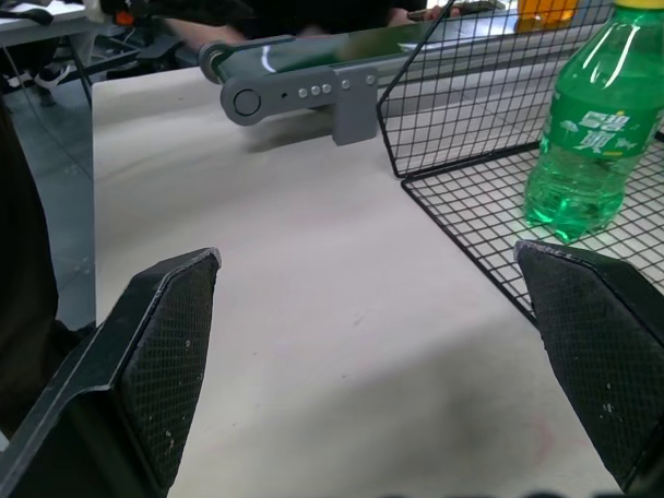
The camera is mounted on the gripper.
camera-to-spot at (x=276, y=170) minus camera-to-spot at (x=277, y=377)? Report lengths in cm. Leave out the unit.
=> 16
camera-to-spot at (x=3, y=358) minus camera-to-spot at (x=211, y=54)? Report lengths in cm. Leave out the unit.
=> 26
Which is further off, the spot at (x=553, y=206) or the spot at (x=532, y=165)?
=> spot at (x=532, y=165)
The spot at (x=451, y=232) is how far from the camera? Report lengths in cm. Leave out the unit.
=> 31
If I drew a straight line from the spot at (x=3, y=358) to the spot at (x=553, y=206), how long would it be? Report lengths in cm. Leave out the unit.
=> 78
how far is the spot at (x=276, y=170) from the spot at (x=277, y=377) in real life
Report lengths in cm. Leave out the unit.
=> 21
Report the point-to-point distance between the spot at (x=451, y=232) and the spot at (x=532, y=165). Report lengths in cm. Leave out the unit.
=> 13
